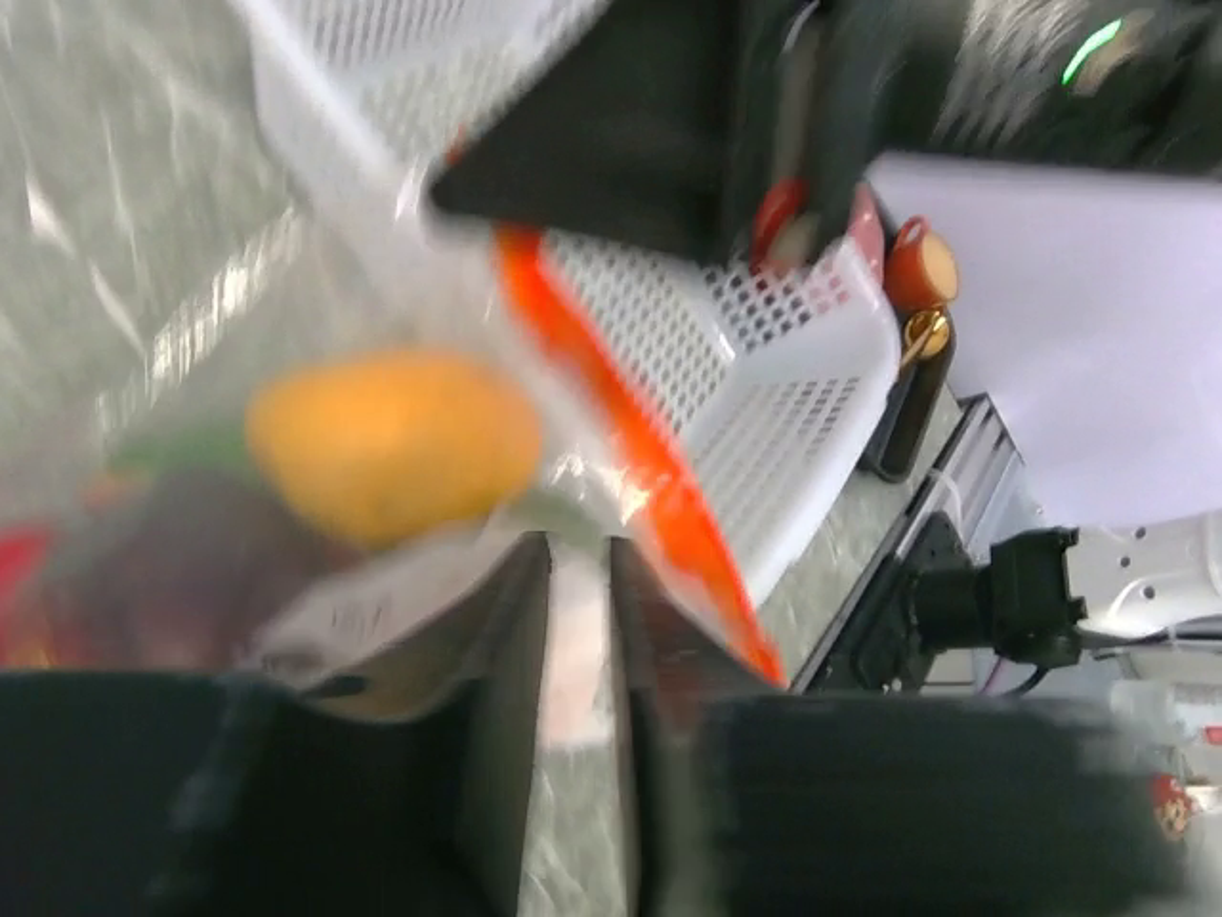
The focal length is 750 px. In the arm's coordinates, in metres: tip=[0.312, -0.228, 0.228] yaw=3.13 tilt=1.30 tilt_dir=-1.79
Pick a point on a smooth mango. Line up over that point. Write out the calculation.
Smooth mango: pixel (388, 447)
Spot straight below the gripper: (286, 641)
Error right in the image ≈ -0.016 m, ignoring height (the point only appears right of the landing spot because of the viewpoint)
Error up in the image ≈ 0.040 m
Image right, in the arm's axes = (cos(yaw), sin(yaw)) = (cos(3.13), sin(3.13)) = (-1.000, 0.012)
Image up, in the arm's axes = (-sin(yaw), cos(yaw)) = (-0.012, -1.000)
Move = error right × image right + error up × image up = -0.016 × (-1.000, 0.012) + 0.040 × (-0.012, -1.000) = (0.016, -0.040) m
Target = tip + move = (0.312, -0.228) + (0.016, -0.040) = (0.328, -0.268) m
Distance to move = √(0.016² + (-0.040)²) = 0.043 m
Lined up to begin with (within 0.02 m)? 0.043 ≥ 0.02, so no
